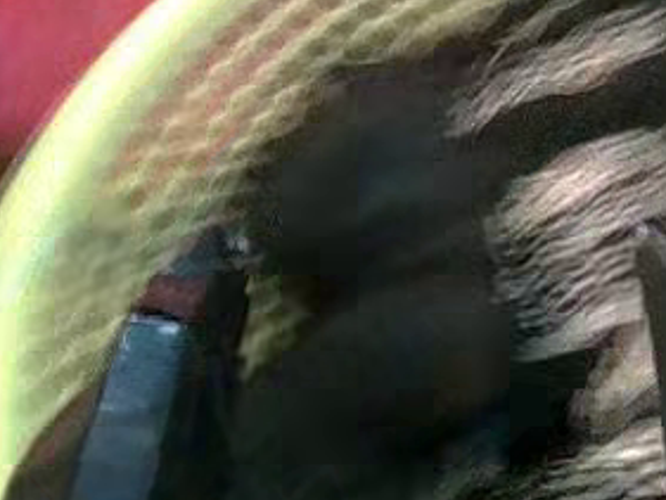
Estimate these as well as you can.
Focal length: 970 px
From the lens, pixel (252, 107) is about 26.5 centimetres away.
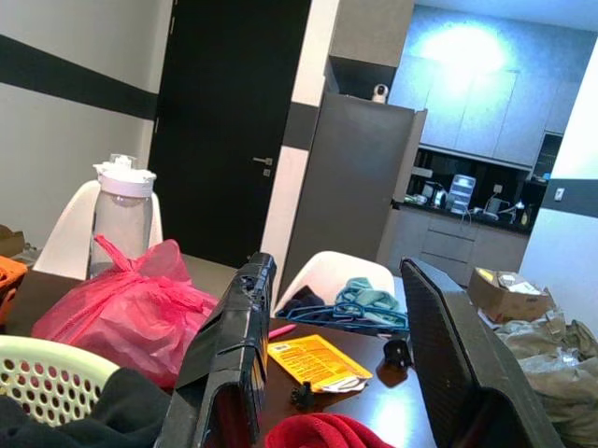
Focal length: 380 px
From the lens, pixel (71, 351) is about 31.2 centimetres away.
